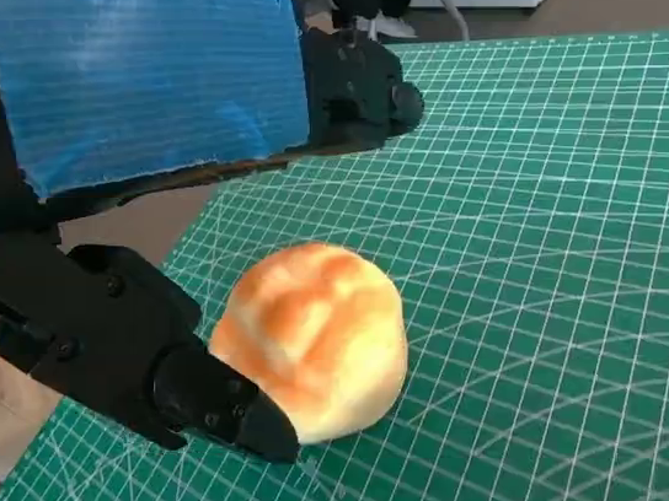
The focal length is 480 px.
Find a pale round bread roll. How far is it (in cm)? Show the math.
Position in the image: (310, 326)
Opposite edges: (252, 267), (390, 407)
Apparent size = sqrt((390 - 252)^2 + (407 - 267)^2) = 197 px
True size: about 7.4 cm
Depth = focal length * true size / apparent size = 480 * 7.4 / 197 = 18.0 cm
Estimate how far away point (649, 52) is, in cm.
24.6
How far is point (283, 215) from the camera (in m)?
0.275
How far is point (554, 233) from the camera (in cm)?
20.4
